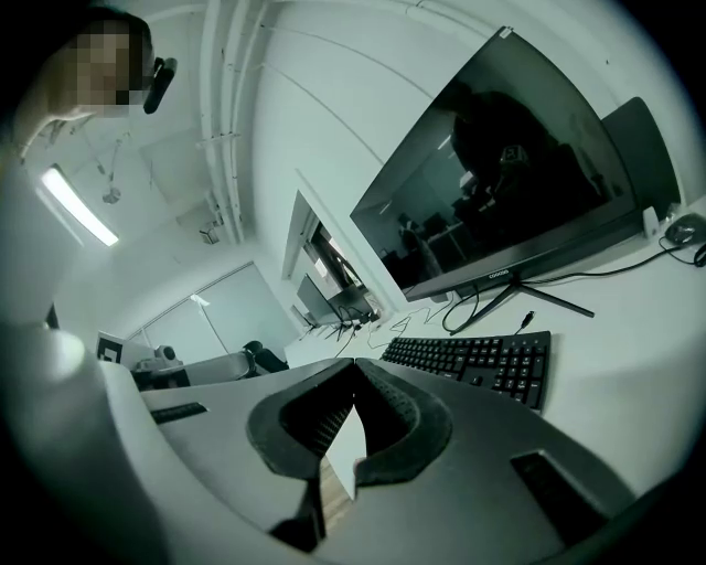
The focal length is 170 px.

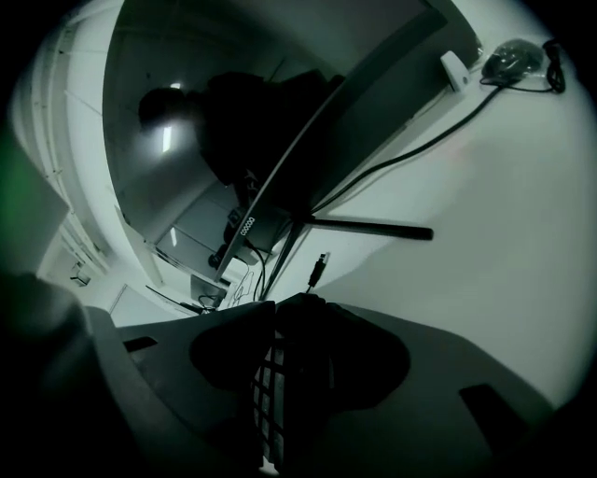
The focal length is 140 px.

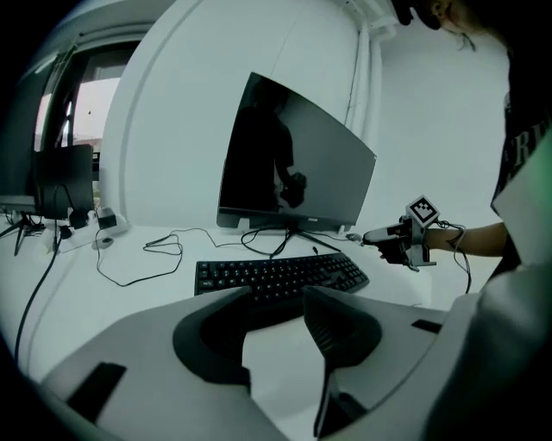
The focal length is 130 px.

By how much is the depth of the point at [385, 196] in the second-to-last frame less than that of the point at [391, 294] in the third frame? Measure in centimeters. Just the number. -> 14.9
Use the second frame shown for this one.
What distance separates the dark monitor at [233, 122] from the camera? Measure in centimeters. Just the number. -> 10.1
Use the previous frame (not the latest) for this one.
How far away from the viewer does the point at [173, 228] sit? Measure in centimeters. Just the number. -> 23.0
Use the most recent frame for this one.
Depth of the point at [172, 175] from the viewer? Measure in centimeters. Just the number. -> 36.6
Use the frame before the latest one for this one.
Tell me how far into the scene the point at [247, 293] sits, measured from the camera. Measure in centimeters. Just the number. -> 43.9
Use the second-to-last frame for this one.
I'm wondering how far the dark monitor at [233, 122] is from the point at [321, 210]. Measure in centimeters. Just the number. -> 21.0
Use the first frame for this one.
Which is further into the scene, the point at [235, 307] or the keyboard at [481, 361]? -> point at [235, 307]
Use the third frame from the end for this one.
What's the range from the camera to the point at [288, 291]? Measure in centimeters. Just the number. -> 300.1
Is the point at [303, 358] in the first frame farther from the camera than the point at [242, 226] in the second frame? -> Yes.
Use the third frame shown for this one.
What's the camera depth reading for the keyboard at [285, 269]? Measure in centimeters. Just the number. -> 27.9
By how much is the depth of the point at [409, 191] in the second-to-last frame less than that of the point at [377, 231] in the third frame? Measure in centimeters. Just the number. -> 14.7
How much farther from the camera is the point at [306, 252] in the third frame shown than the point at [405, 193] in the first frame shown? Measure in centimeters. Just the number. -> 7.4
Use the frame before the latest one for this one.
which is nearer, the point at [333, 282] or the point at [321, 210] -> point at [333, 282]
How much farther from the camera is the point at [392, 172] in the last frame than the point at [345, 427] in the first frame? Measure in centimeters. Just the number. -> 37.0
